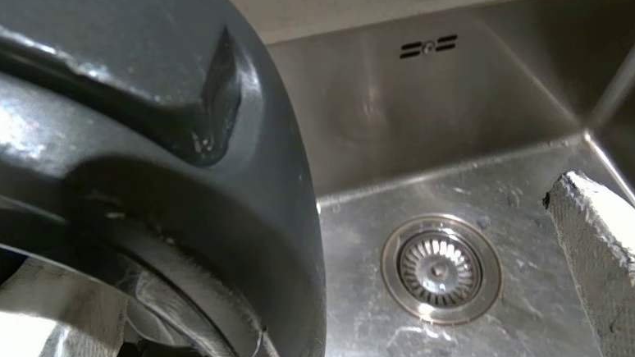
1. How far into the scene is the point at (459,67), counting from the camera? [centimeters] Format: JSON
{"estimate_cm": 48.0}
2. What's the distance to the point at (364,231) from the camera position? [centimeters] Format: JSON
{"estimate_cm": 55.4}
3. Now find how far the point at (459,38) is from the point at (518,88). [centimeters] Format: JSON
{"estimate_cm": 10.8}
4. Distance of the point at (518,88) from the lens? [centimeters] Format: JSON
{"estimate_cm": 52.5}
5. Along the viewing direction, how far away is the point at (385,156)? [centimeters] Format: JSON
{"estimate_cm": 55.1}
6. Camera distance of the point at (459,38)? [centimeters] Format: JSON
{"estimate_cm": 45.4}
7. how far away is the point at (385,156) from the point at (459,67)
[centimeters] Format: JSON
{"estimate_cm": 11.6}
